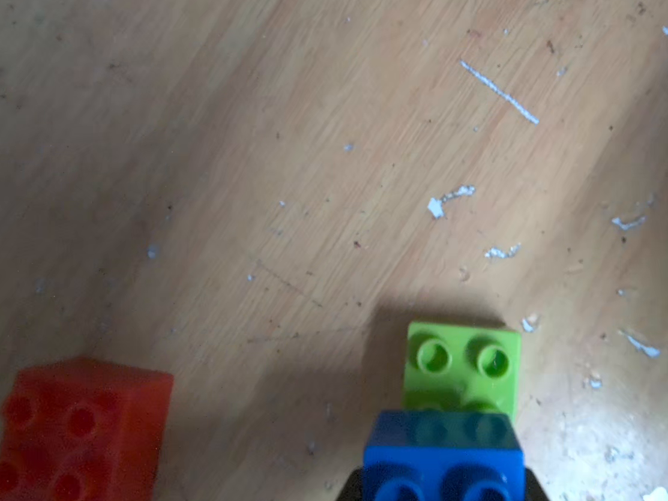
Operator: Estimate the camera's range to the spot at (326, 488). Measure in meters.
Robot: Approx. 0.128 meters.
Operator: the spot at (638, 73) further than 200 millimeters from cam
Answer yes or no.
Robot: No.
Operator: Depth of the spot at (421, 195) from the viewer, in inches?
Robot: Approx. 5.0 inches.
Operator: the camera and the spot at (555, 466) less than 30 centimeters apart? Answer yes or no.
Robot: Yes.
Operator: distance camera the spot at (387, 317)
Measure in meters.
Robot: Approx. 0.127 meters.
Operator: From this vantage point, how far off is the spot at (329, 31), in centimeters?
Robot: Approx. 13.7 centimeters.
